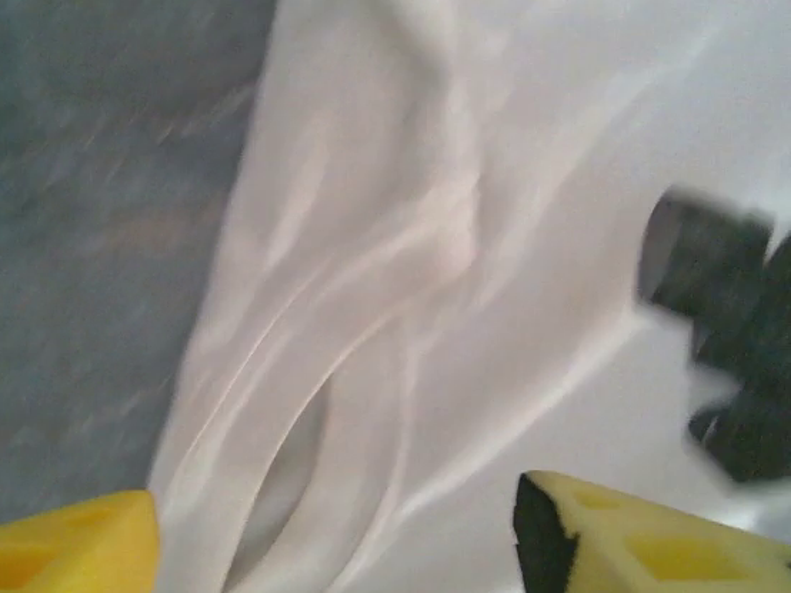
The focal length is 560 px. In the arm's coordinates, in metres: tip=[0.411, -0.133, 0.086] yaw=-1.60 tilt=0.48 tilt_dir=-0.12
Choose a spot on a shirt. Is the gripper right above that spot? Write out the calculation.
Shirt: at (449, 236)
Spot straight below the gripper: (325, 418)
Gap right in the image: about 0.038 m
Gap up in the image: about 0.054 m
Image right, in the arm's axes = (cos(yaw), sin(yaw)) = (cos(-1.60), sin(-1.60)) = (-0.029, -1.000)
Image up, in the arm's axes = (-sin(yaw), cos(yaw)) = (1.000, -0.029)
Move = gap right * image right + gap up * image up = 0.038 * (-0.029, -1.000) + 0.054 * (1.000, -0.029) = (0.053, -0.040) m
New position = tip + move = (0.411, -0.133) + (0.053, -0.040) = (0.464, -0.173) m
Length of the move = sqrt(0.053^2 + (-0.040)^2) = 0.066 m
Lined up (within 0.02 m)? 0.066 >= 0.02, so no
